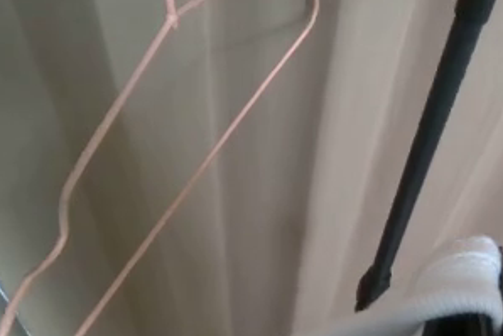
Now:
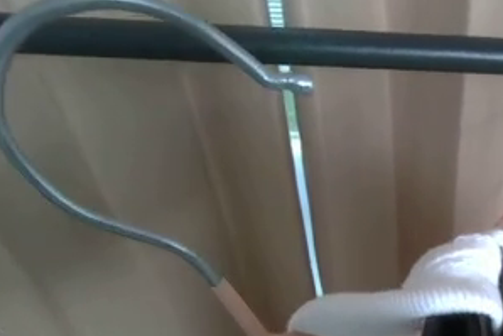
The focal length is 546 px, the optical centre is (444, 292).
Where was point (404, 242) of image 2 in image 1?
[65, 146]
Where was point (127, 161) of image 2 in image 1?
out of view
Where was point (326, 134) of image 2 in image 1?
out of view
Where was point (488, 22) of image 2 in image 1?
out of view
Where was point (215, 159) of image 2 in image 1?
out of view
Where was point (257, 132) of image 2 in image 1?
out of view
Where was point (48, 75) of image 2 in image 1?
out of view
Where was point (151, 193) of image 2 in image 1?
out of view
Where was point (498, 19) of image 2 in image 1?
out of view
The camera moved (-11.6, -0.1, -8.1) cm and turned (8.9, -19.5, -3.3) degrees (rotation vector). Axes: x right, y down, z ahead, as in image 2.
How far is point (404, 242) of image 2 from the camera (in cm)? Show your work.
Match in image 1: (65, 146)
Lens distortion: too large to triangulate
Estimated depth ≈ 74.1 cm
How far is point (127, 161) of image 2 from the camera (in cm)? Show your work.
Match in image 1: out of view, so can't triangulate
Estimated depth ≈ 56.1 cm
